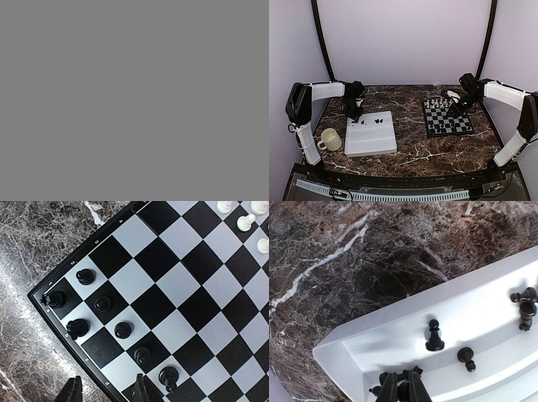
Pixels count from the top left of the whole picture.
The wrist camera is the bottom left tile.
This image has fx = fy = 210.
Q: Determine how far the end effector tips are from the board @ (x=163, y=260).
A: Distance is 13.4 cm.
